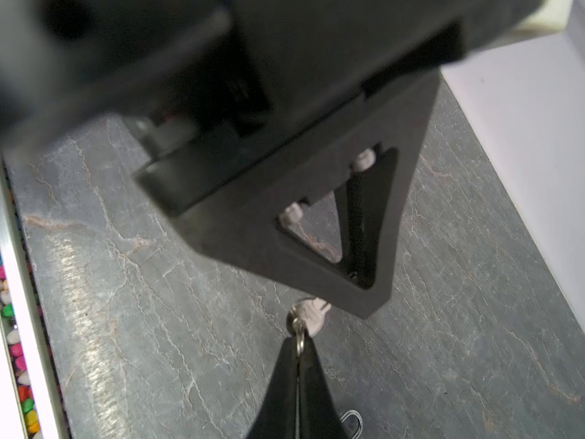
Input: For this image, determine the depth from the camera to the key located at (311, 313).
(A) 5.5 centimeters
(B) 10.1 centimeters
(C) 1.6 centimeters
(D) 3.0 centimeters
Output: B
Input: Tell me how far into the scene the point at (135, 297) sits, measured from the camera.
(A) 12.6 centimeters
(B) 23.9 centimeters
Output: B
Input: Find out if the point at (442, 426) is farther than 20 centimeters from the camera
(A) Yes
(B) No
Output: A
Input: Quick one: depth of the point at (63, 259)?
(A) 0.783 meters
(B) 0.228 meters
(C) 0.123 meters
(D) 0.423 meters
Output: B
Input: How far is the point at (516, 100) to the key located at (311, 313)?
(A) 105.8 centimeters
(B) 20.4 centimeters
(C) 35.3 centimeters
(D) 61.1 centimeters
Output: D
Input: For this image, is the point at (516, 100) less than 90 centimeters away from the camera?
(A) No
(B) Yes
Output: B
